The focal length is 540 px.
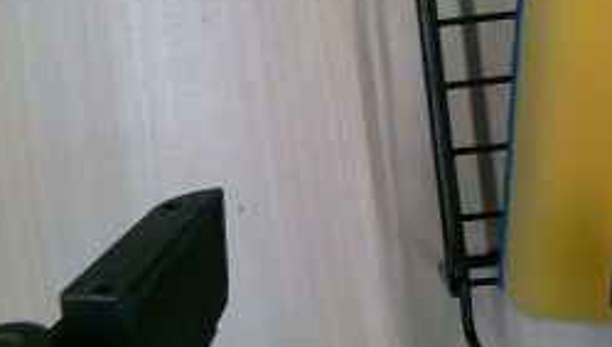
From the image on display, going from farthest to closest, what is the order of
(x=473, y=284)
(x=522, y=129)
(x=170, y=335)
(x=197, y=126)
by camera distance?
(x=197, y=126) → (x=473, y=284) → (x=522, y=129) → (x=170, y=335)

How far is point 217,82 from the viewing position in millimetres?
184

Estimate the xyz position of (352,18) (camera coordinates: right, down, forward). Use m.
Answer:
(0.016, -0.051, 0.177)

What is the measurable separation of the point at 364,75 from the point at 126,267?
120 mm

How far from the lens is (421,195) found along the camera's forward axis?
17.3cm

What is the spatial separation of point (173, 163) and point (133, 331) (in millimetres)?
123

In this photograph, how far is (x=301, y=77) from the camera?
179 millimetres

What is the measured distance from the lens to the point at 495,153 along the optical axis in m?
0.17

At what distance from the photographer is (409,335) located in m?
0.17

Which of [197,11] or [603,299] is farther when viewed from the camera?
[197,11]

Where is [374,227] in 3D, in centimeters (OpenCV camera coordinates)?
(2.3, 1.8, 17.6)

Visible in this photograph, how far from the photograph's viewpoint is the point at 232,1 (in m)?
0.18

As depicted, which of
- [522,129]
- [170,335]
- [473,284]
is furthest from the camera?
[473,284]

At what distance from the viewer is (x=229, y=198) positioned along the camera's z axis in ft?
0.60

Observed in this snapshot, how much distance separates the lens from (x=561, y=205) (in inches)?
4.11

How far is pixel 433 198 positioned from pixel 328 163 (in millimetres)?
37

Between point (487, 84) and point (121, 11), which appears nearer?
point (487, 84)

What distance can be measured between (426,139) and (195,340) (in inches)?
4.36

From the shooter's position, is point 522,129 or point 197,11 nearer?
point 522,129

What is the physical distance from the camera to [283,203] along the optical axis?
0.591 feet

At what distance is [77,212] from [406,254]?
0.368ft

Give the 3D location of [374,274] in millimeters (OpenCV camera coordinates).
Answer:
(23, 33, 176)
